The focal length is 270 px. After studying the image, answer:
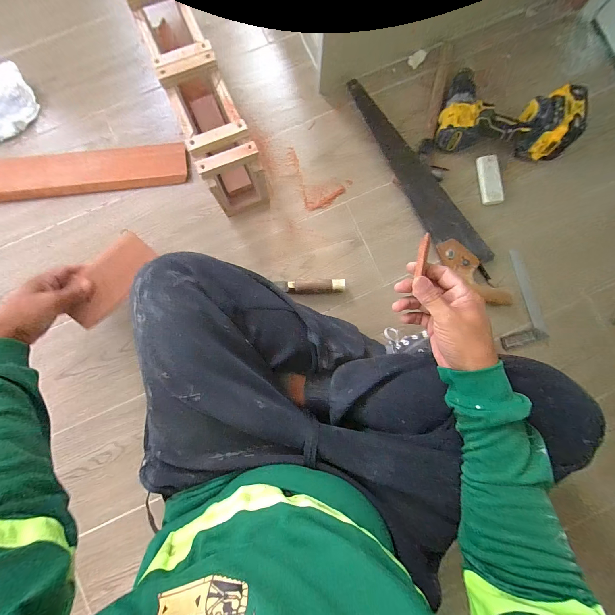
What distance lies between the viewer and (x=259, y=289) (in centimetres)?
42.7

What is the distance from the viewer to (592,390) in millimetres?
655

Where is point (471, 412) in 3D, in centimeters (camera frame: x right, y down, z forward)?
(19.1, 12.2, 31.0)

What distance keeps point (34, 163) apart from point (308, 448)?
0.783 meters

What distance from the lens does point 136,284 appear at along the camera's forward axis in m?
0.380

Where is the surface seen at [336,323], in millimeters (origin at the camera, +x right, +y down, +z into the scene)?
(55, 30, 499)

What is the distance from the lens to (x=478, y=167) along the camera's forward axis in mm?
594

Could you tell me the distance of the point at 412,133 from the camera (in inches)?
23.45

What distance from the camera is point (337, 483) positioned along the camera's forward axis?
14.90 inches

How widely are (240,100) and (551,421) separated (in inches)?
32.62

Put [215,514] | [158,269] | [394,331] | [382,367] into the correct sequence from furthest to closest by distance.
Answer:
[394,331] > [382,367] > [158,269] > [215,514]

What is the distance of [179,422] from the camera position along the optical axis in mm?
390

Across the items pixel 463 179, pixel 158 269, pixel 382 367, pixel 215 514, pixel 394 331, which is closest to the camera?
pixel 215 514

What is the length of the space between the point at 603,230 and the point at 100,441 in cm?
118.1

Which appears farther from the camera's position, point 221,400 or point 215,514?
point 221,400

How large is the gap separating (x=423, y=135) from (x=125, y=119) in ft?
2.163

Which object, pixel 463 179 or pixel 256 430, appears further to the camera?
pixel 463 179

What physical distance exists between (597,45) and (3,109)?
4.450 ft

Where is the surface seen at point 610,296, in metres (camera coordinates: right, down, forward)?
(0.641, -0.023, 0.563)

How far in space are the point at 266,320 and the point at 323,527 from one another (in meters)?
0.267

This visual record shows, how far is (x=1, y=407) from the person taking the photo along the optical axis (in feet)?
1.090

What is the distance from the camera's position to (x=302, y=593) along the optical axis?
219mm

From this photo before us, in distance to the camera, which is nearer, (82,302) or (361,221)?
(82,302)
